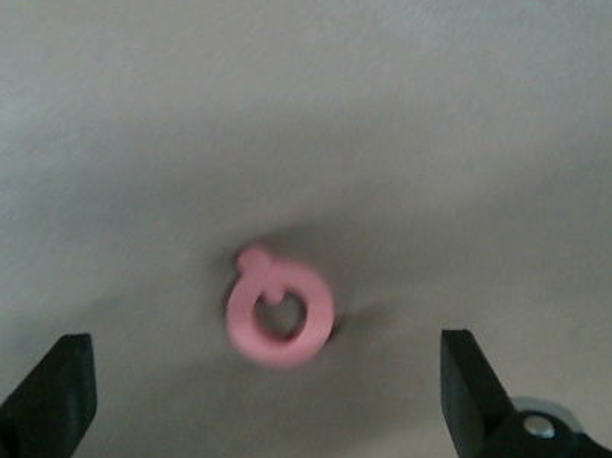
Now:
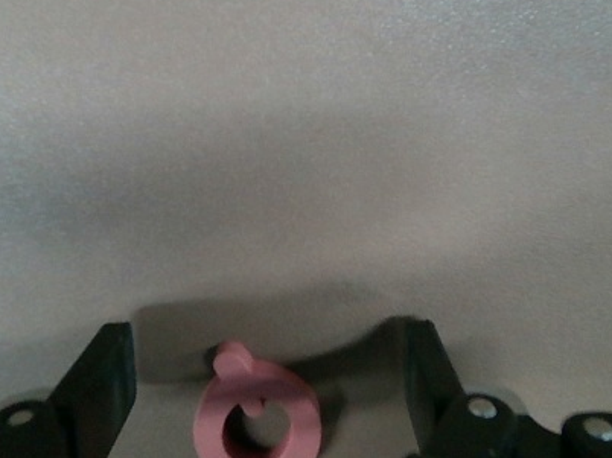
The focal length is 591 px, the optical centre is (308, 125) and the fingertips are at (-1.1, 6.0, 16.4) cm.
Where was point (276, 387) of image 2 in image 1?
[294, 277]
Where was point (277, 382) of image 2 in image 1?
[295, 274]
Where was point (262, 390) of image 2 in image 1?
[282, 280]
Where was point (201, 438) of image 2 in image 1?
[234, 323]
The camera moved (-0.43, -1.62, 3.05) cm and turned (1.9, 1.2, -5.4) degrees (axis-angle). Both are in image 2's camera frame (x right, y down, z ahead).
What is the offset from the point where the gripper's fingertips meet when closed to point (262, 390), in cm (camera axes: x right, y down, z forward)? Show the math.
Match in image 1: (282, 280)
Lens distortion: small
Corrected for the turn = (282, 280) rotated by (-1.9, -1.2, 5.4) degrees = (254, 298)
Disparity in y = 298 - 390 = -92 px
Pixels from centre = 298 - 125 = 173 px
Depth = (focal length * move down - pixels from centre * move ahead) / disparity = (591 * (-1.62) - 173 * 3.05) / (-92) = (-957.42 - 527.65) / (-92) = -1485.07 / (-92) = 16.1 cm
Right of the camera = (x - centre x) * depth / focal length = (262 - 308) * 16.1 / 591 = -1.3 cm
Down from the camera = (y - centre y) * depth / focal length = (390 - 125) * 16.1 / 591 = 7.2 cm
Offset = (right, down, depth) - fingertips = (-1.3, 7.2, 16.1) - (-1.1, 6.0, 16.4) = (-0.2, 1.2, -0.3) cm
Between the fingers? maybe
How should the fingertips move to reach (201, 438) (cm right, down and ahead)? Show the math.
Match in image 1: (234, 323)
Lens distortion: small
Corrected for the turn = (234, 323) rotated by (-1.9, -1.2, 5.4) degrees = (201, 337)
Disparity in y = 337 - 438 = -101 px
Pixels from centre = 337 - 125 = 212 px
Depth = (focal length * move down - pixels from centre * move ahead) / disparity = (591 * (-1.62) - 212 * 3.05) / (-101) = (-957.42 - 646.6) / (-101) = -1604.02 / (-101) = 15.9 cm
Right of the camera = (x - centre x) * depth / focal length = (201 - 308) * 15.9 / 591 = -2.9 cm
Down from the camera = (y - centre y) * depth / focal length = (438 - 125) * 15.9 / 591 = 8.4 cm
Offset = (right, down, depth) - fingertips = (-2.9, 8.4, 15.9) - (-1.1, 6.0, 16.4) = (-1.8, 2.4, -0.5) cm
Between the fingers? no
